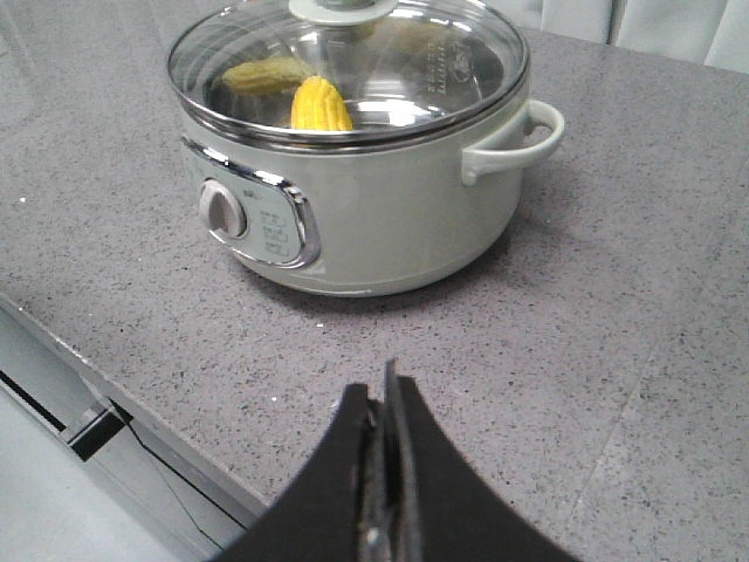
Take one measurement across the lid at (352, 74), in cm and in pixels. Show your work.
Real size ≈ 22.8 cm
Edges: (169, 74), (524, 74)
Size in the image = 524 - 169 = 355 px
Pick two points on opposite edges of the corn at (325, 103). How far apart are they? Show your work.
Real size ≈ 4.0 cm
Edges: (293, 103), (344, 103)
Size in the image = 344 - 293 = 51 px
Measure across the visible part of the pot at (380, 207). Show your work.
Real size ≈ 22.7 cm
Edges: (183, 148), (555, 148)
Size in the image = 555 - 183 = 372 px
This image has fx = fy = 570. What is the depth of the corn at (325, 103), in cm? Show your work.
Distance = focal length × real size / size in the image = 570 × 4.0 / 51 = 44.7 cm
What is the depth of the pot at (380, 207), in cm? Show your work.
Distance = focal length × real size / size in the image = 570 × 22.7 / 372 = 34.8 cm
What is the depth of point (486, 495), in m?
0.074
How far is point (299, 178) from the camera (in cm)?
32.4
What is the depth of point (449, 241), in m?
0.372
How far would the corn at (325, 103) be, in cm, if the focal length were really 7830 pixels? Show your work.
Distance = focal length × real size / size in the image = 7830 × 4.0 / 51 = 614.1 cm
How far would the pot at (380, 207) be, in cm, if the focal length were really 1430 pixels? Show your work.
Distance = focal length × real size / size in the image = 1430 × 22.7 / 372 = 87.3 cm
